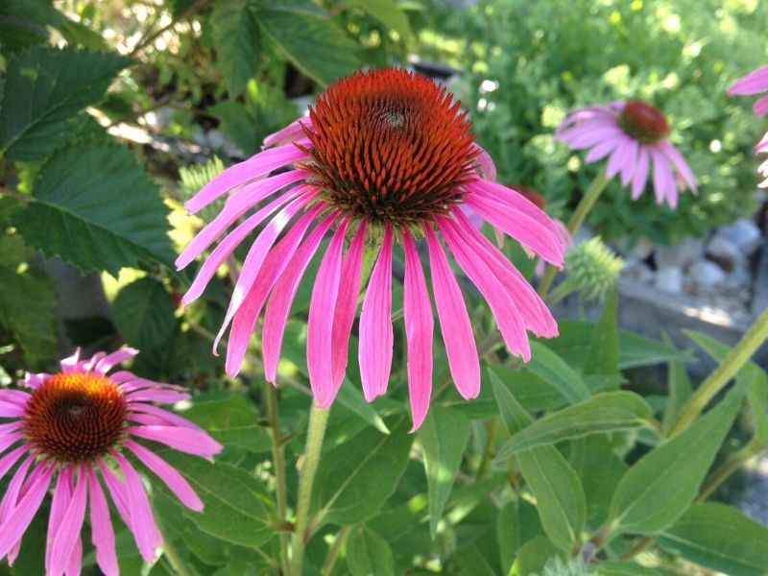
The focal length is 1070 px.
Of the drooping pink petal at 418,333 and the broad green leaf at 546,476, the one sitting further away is the broad green leaf.
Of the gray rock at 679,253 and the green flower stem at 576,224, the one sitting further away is the gray rock.
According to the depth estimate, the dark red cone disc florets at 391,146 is 246 mm from the camera.
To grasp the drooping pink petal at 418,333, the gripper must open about 6 mm.
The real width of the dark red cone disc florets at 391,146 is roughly 35 mm.
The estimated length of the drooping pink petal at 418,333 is 42 mm.
